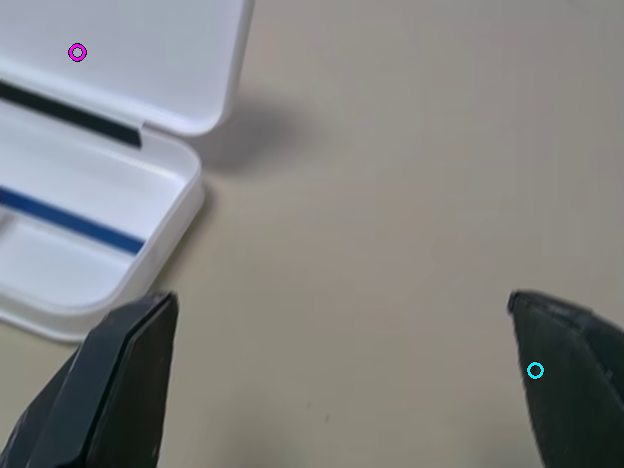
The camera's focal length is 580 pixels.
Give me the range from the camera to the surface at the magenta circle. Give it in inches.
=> 8.5 inches
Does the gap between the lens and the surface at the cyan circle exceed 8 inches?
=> no
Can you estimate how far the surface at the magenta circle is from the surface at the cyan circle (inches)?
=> 7.5 inches
